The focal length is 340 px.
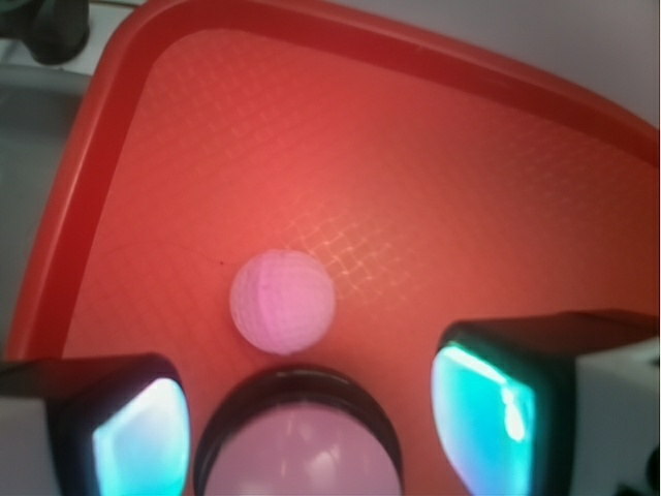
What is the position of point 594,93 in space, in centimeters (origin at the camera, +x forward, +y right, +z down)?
(17.6, 15.9, -9.0)

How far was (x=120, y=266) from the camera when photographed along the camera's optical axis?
151mm

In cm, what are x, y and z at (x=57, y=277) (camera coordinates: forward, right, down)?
(13.7, -10.8, 1.0)

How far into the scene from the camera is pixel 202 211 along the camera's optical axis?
0.16m

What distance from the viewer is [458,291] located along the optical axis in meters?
0.16

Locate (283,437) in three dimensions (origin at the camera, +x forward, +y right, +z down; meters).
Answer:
(0.117, -0.011, 0.064)

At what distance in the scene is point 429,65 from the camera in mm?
173

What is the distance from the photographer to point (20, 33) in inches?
5.85

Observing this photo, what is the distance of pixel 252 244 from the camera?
0.520ft

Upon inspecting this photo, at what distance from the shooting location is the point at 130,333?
148 millimetres

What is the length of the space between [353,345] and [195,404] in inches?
2.94

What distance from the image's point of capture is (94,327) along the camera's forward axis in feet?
0.48

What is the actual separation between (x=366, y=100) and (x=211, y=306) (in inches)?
5.02

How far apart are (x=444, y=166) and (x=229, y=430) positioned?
0.15 meters

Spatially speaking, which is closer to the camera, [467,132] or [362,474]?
[362,474]

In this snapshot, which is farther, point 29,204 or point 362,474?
point 29,204

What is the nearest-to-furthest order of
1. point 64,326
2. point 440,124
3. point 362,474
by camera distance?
1. point 362,474
2. point 64,326
3. point 440,124

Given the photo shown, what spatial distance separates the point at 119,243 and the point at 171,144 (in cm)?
5.3

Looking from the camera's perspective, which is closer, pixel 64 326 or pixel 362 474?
pixel 362 474

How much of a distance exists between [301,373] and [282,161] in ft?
0.32

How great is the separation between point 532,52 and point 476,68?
1.26 inches

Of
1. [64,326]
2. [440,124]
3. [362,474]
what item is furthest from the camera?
[440,124]

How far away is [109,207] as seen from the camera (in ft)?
0.50
